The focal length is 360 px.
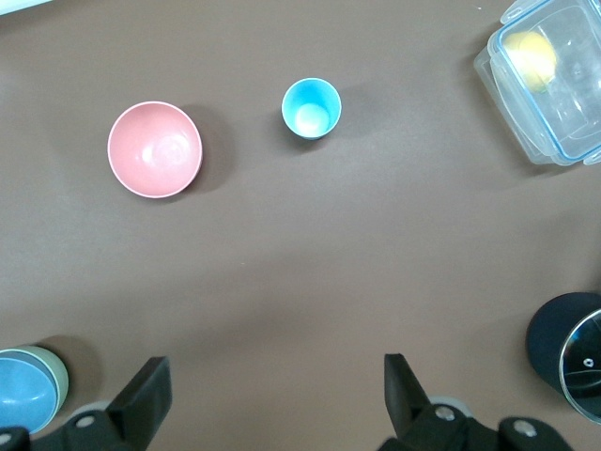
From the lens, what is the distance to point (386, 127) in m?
0.54

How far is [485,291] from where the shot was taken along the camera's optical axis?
556 millimetres

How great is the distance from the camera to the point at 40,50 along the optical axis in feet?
1.79

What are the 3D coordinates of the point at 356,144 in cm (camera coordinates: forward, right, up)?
(54.4, 8.0, 12.4)

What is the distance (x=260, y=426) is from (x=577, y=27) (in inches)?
29.55

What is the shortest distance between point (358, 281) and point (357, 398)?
19.1 cm

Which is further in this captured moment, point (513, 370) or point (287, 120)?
point (513, 370)

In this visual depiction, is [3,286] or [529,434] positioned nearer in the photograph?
[529,434]

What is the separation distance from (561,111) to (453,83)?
0.15 metres

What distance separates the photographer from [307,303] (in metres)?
0.57

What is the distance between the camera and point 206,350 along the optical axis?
579 millimetres

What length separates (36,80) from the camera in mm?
551

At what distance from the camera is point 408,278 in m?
0.56

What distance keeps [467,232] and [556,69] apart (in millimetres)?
253

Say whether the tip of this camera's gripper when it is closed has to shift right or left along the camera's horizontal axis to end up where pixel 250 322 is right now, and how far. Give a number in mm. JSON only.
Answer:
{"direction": "left", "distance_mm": 72}

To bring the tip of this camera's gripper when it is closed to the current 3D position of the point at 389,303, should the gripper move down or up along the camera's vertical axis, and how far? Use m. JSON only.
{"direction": "down", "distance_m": 0.059}

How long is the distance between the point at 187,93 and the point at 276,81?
13.6 cm

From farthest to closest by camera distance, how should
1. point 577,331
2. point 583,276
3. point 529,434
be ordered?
point 583,276
point 577,331
point 529,434

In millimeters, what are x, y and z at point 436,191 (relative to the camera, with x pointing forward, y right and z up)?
(546, 201, 54)

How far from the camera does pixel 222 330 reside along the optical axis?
1.887 feet

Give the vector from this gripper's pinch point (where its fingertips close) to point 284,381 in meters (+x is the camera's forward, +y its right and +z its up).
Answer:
(0.415, -0.019, -0.188)

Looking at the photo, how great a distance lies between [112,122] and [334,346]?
1.601 feet

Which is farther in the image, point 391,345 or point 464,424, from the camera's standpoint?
point 391,345

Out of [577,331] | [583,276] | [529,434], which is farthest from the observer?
[583,276]

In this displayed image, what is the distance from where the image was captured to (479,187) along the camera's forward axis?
0.54 m

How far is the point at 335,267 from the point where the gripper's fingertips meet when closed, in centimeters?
40.1

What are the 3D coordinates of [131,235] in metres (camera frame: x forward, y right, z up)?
(0.567, -0.268, -0.013)
